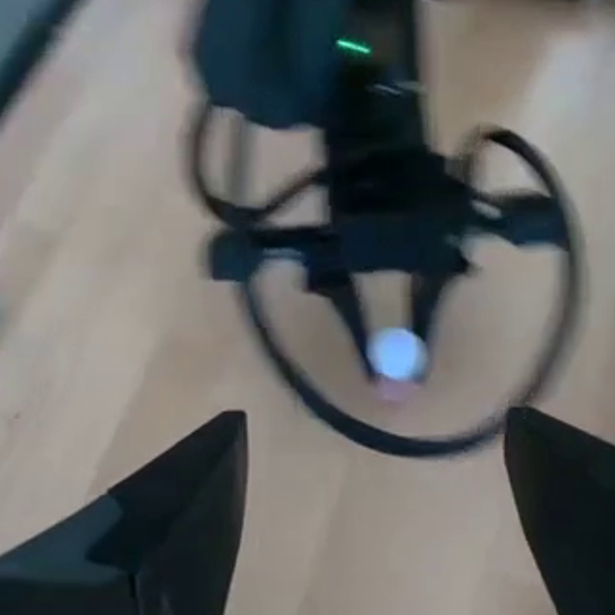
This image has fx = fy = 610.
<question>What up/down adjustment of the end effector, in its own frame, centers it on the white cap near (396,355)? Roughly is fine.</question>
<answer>0.07 m down.</answer>
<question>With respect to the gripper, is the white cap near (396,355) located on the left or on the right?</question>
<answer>Right.</answer>
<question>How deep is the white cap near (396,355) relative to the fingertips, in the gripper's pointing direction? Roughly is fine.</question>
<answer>0.21 m.</answer>
